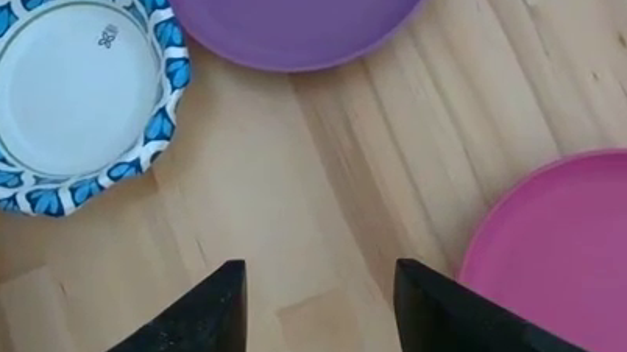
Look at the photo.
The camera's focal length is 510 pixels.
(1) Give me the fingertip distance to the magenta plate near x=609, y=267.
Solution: 282 millimeters
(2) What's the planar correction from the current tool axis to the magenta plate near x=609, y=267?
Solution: 194 millimeters to the right, then 98 millimeters down
